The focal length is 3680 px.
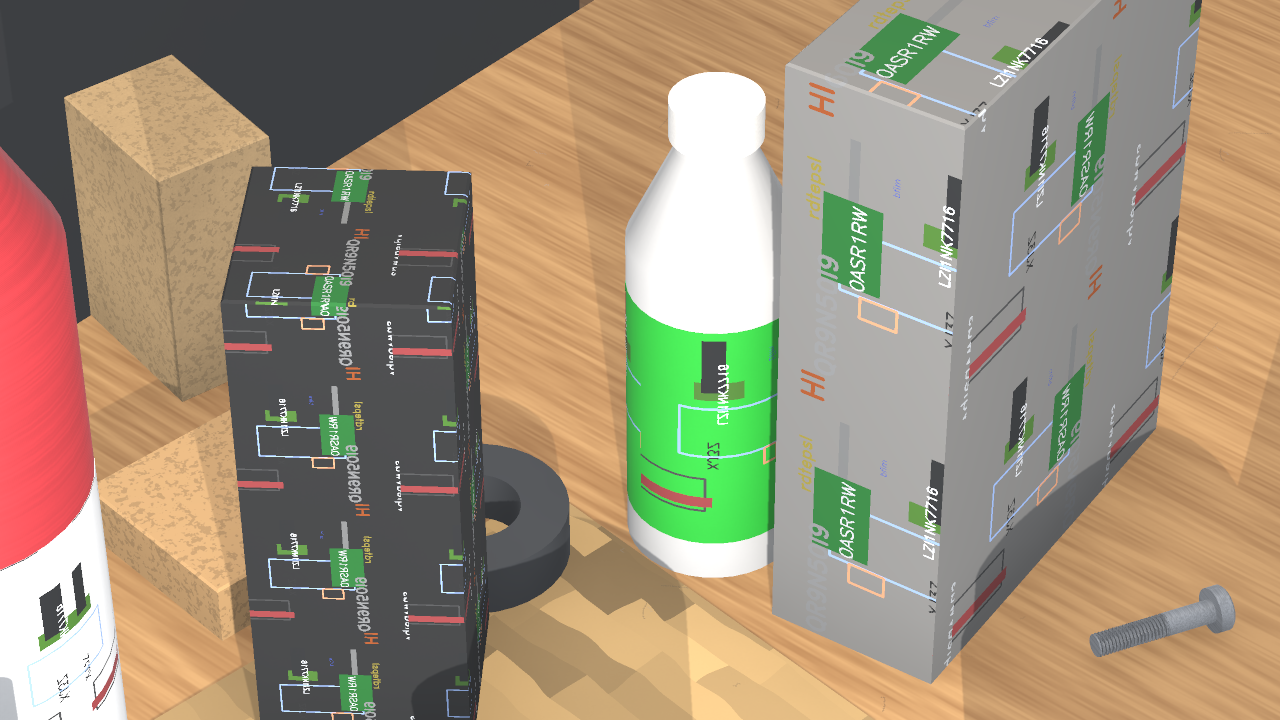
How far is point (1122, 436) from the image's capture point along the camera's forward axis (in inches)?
48.96

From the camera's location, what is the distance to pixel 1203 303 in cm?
132.7

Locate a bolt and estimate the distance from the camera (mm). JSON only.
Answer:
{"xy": [1170, 623], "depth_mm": 1179}

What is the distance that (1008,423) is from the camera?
1148 millimetres

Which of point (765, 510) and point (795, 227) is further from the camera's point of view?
point (765, 510)

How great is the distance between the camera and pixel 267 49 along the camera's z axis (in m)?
1.735

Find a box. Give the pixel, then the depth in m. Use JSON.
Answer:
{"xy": [359, 442], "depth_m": 1.066}

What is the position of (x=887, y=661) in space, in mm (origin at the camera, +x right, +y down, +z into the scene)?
(79, 96, 1177)

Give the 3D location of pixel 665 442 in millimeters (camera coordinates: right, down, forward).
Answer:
(8, 26, 1183)

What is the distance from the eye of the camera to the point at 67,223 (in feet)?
5.500

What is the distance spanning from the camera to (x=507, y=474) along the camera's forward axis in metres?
1.223

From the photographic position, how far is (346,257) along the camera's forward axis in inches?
41.42

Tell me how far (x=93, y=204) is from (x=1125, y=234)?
0.361m

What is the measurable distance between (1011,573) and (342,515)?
23.9cm

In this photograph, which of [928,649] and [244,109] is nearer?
[928,649]

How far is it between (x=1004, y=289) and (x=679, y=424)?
4.97 inches

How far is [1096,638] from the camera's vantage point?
3.846 feet

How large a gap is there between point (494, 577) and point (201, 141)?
0.184m

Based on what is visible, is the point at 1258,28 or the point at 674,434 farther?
the point at 1258,28
